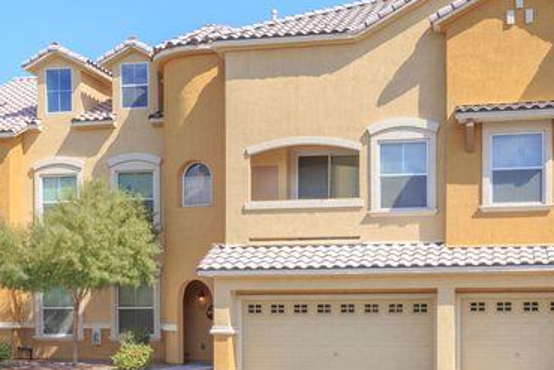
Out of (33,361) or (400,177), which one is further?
(33,361)

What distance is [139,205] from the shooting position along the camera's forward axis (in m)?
27.1

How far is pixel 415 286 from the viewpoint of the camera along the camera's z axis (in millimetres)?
22787

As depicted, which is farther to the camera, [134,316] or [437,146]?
[134,316]

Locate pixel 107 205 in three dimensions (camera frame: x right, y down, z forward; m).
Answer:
(-4.48, 0.55, 25.99)

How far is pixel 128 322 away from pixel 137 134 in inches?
214

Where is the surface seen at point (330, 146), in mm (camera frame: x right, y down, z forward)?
(1347, -986, 24748)

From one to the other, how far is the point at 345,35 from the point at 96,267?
8.69 meters

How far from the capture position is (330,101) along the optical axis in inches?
970

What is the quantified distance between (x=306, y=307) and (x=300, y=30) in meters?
6.98

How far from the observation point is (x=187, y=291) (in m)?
28.2

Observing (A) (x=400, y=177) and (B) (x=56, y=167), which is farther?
(B) (x=56, y=167)

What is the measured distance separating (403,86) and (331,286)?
527 cm

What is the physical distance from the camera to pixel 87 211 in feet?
84.0

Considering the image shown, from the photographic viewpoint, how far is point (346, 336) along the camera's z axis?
23.8 meters

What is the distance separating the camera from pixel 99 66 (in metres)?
29.3

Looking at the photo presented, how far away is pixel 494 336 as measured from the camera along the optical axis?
22901 mm

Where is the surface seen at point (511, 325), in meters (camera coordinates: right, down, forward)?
(5.48, 3.29, 22.85)

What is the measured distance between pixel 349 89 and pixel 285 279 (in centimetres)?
503

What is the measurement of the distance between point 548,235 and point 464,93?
3890 millimetres

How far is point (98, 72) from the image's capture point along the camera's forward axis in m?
29.5
